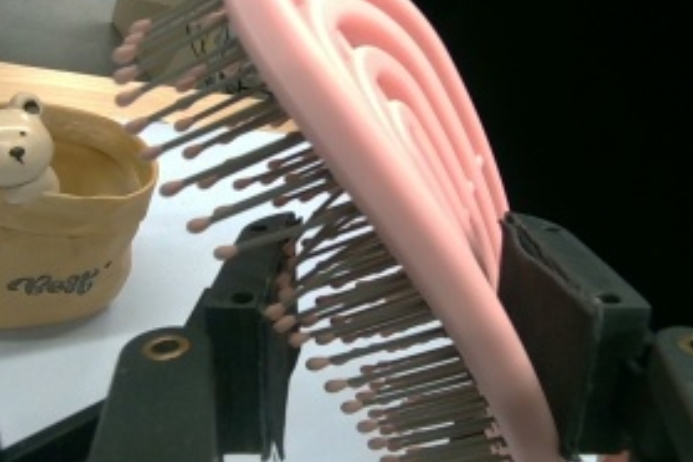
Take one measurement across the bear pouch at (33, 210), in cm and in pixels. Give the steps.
Actual size ~ 9.7 cm
Edges: (16, 325), (50, 104)
Size in the image = sqrt((50 - 16)**2 + (325 - 104)**2) = 224 px
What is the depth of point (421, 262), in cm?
6.5
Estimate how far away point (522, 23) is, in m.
1.247
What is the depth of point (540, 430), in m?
0.075
